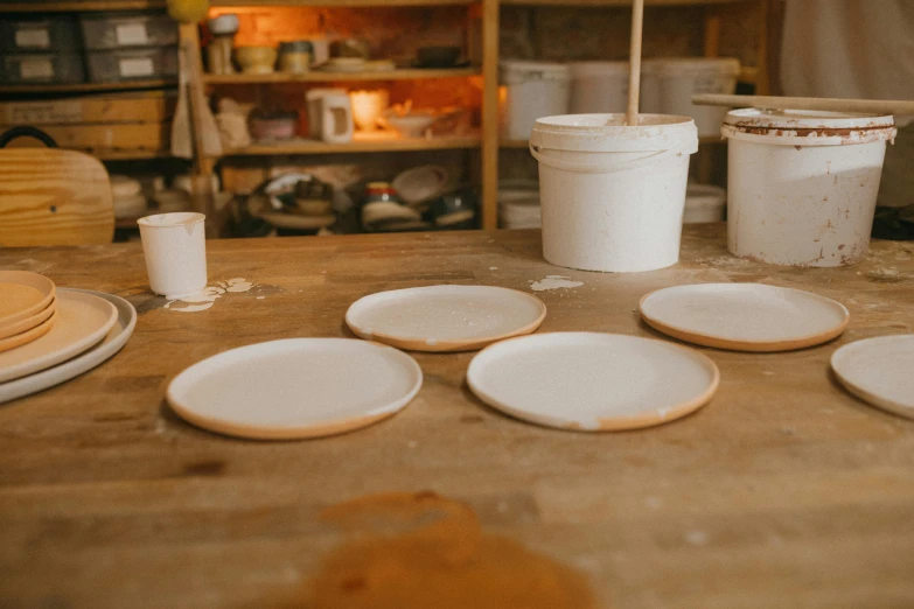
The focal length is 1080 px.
**Question:** Please, the length of the bucket lid at column 808, row 127? Use a full sentence.
**Answer:** The span of the bucket lid at column 808, row 127 along its longest direction is 0.23m.

**Question:** I need the width of the white plastic bucket at column 803, row 184. Use a full sentence.
**Answer:** The span of the white plastic bucket at column 803, row 184 from edge to edge is 0.27m.

**Question:** Tell me how far into the scene the shelf plank at column 341, row 77 sits, measured from the camera. Use a full sentence.
**Answer:** The shelf plank at column 341, row 77 has a depth from the camera of 2.71m.

**Question:** Tell me the actual length of the shelf plank at column 341, row 77. Use a full sentence.
**Answer:** The actual length of the shelf plank at column 341, row 77 is close to 0.70m.

**Question:** For a two-finger grasp, how wide is the white ceramic cup at column 174, row 252? Use a full sentence.
**Answer:** The white ceramic cup at column 174, row 252 is roughly 0.08m across.

**Question:** How long would a straight line from the shelf plank at column 341, row 77 to the bucket lid at column 808, row 127 be? Use a full sentence.
**Answer:** distance from the shelf plank at column 341, row 77 to the bucket lid at column 808, row 127 is roughly 1.52m

**Question:** What is the distance between the white ceramic cup at column 174, row 252 and the white plastic bucket at column 803, row 184, measured point to point? Use a full sentence.
**Answer:** The direct distance between the white ceramic cup at column 174, row 252 and the white plastic bucket at column 803, row 184 works out to 0.85m.

